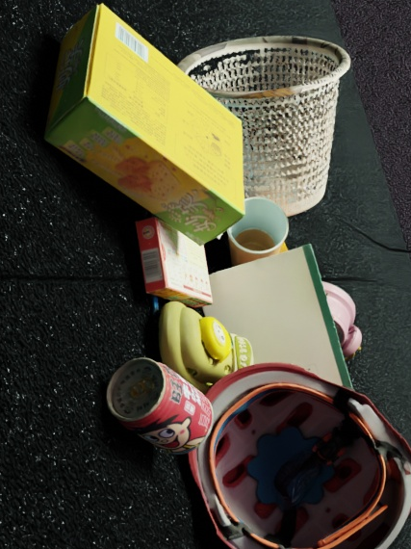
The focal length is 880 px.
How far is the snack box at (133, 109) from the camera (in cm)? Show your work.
Edges: (58, 57), (242, 213)
True size: about 24.7 cm
Size in pixels = sqrt((242 - 58)^2 + (213 - 57)^2) = 241 px
Depth = focal length * true size / size in pixels = 880 * 24.7 / 241 = 90.2 cm
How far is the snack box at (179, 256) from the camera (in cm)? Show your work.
Edges: (158, 218), (158, 296)
True size: about 8.6 cm
Size in pixels = 296 - 218 = 78 px
Depth = focal length * true size / size in pixels = 880 * 8.6 / 78 = 97.0 cm
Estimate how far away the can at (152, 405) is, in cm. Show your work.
Edges: (113, 374), (205, 436)
True size: about 10.3 cm
Size in pixels = sqrt((205 - 113)^2 + (436 - 374)^2) = 111 px
Depth = focal length * true size / size in pixels = 880 * 10.3 / 111 = 81.7 cm
